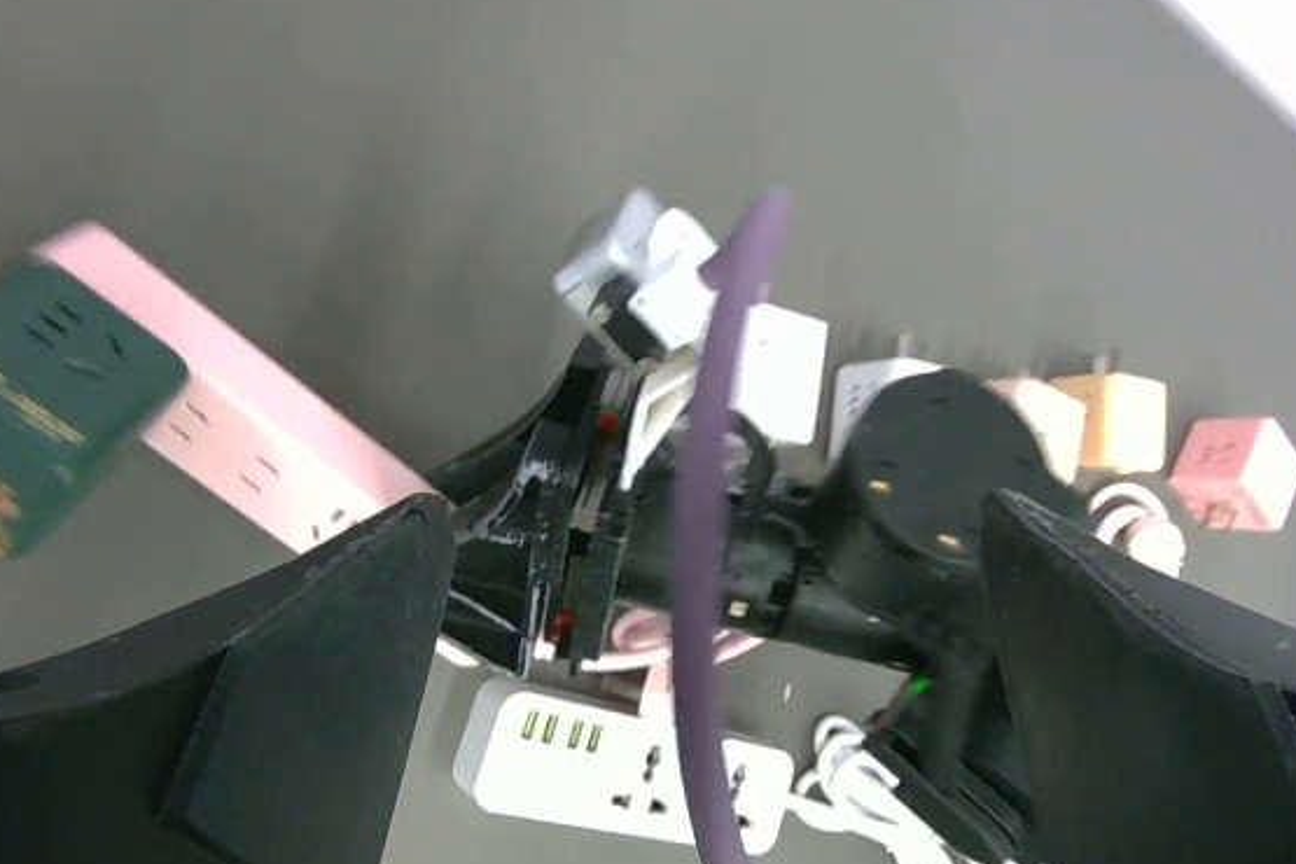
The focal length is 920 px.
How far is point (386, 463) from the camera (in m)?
0.334
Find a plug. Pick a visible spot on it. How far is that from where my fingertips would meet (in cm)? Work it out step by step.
Where the fingertips would meet: at (711, 514), depth: about 14.9 cm
Plug: at (1236, 477), depth: about 63.9 cm
Forward = object depth - fingertip depth = 63.9 - 14.9 = 49.0 cm
Right of the fingertips: about 37.4 cm
Down from the fingertips: about 3.8 cm
Total distance = sqrt(forward^2 + right^2 + down^2) = sqrt(49.0^2 + 37.4^2 + 3.8^2) = 61.8 cm
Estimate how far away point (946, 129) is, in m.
0.587
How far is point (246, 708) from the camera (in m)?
0.086
